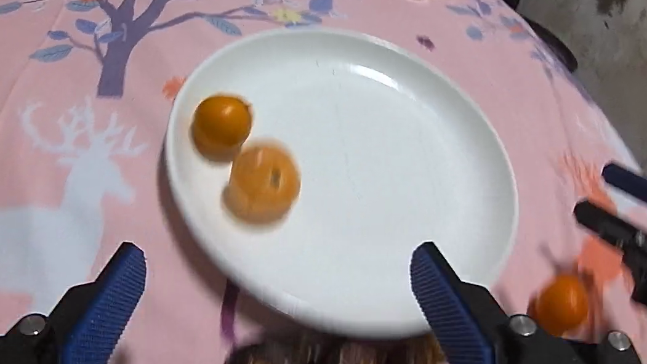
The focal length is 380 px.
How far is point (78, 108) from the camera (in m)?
0.273
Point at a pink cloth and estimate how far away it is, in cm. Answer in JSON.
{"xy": [79, 36], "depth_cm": 33.2}
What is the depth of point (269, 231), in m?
0.229
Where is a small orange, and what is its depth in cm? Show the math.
Position in the image: (222, 119)
Endpoints: (215, 159), (227, 95)
Size in pixels = sqrt((227 - 215)^2 + (159 - 95)^2) = 65 px
Real size ≈ 4.3 cm
Distance = focal length * real size / size in pixels = 380 * 4.3 / 65 = 25.1 cm
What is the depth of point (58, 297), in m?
0.181
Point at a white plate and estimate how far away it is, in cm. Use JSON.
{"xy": [400, 161], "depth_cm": 28.7}
